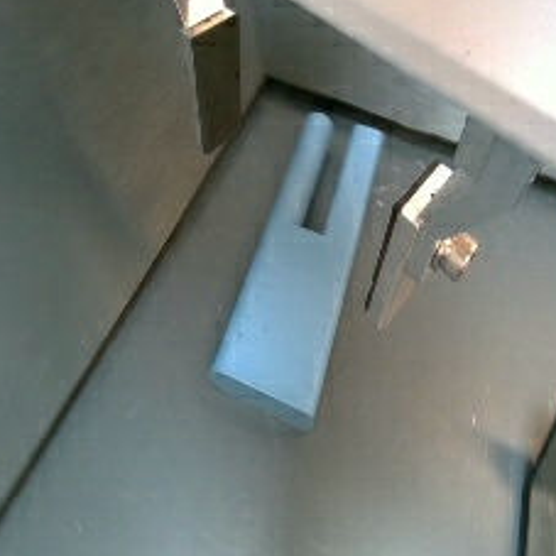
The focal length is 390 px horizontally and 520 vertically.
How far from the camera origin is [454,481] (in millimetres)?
175

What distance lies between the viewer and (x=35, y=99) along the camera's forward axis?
18.2cm

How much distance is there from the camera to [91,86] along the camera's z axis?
0.659ft

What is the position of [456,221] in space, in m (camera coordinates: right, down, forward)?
(0.046, -0.011, 0.100)

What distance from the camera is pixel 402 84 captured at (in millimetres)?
262

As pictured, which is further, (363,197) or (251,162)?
(251,162)

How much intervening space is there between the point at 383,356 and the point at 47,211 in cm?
17.7

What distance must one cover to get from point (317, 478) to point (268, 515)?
1.00 inches

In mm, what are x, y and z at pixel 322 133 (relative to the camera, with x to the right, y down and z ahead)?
(28, -70, 249)

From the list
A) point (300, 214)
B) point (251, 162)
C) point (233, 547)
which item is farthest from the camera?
point (251, 162)

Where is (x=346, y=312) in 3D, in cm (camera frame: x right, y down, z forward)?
(3.8, 1.4, 21.3)

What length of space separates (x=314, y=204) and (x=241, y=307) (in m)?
0.082

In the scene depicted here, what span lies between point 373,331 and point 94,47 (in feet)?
0.621

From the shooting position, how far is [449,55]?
0.210ft

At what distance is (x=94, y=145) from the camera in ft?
0.656

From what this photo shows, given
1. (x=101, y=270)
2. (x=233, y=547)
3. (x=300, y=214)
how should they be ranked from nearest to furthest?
1. (x=233, y=547)
2. (x=101, y=270)
3. (x=300, y=214)

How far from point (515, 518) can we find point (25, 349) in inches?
8.97

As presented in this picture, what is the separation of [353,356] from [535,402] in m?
0.089

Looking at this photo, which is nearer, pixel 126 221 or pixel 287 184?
pixel 126 221

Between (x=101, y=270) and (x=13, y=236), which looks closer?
(x=13, y=236)

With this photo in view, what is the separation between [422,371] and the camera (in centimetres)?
19.8

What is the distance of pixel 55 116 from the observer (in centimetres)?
18.8

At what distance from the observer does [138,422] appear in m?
0.187
